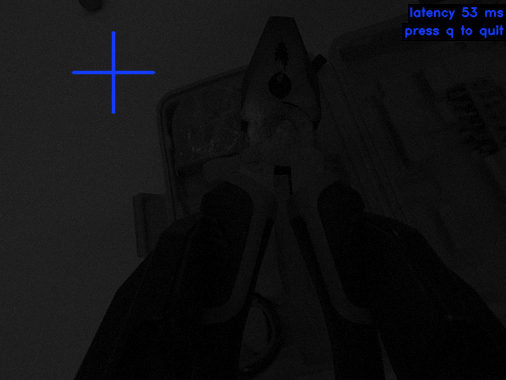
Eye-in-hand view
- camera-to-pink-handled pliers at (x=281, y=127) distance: 105 millimeters
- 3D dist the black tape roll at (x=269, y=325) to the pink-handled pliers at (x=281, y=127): 118 millimeters
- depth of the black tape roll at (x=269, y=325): 173 millimeters
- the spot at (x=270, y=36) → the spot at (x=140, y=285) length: 96 millimeters
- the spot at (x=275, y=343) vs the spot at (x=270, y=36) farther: The spot at (x=275, y=343)
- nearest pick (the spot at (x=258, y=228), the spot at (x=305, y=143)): The spot at (x=258, y=228)
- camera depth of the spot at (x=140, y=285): 61 millimeters
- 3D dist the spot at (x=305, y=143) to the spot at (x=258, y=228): 38 millimeters
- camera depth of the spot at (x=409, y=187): 189 millimeters
